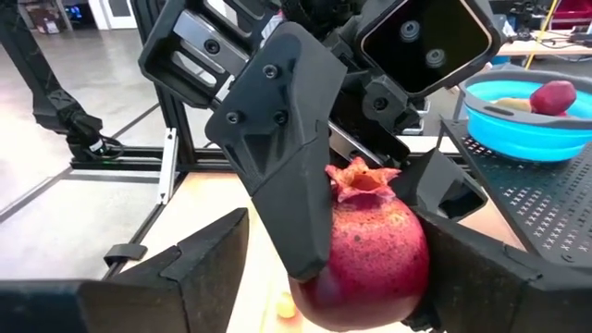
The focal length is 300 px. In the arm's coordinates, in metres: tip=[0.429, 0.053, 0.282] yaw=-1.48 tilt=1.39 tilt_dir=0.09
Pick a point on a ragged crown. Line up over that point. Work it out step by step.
Ragged crown: pixel (363, 178)
Where the gripper would land: (326, 218)
Error right in the picture ~ 0.010 m
Error up in the picture ~ -0.012 m (as if seen from straight overhead; perspective puts the point's pixel above the landing spot)
Picture right, in the arm's axes = (cos(yaw), sin(yaw)) = (cos(-1.48), sin(-1.48)) = (0.091, -0.996)
Picture up, in the arm's axes = (-sin(yaw), cos(yaw)) = (0.996, 0.091)
Move = error right * picture right + error up * picture up = 0.010 * (0.091, -0.996) + (-0.012) * (0.996, 0.091) = (-0.011, -0.011) m
Target = tip + move = (0.429, 0.053) + (-0.011, -0.011) = (0.418, 0.042) m
Distance to move = sqrt((-0.011)**2 + (-0.011)**2) = 0.016 m
Already lined up (within 0.02 m)? 0.016 < 0.02, so yes
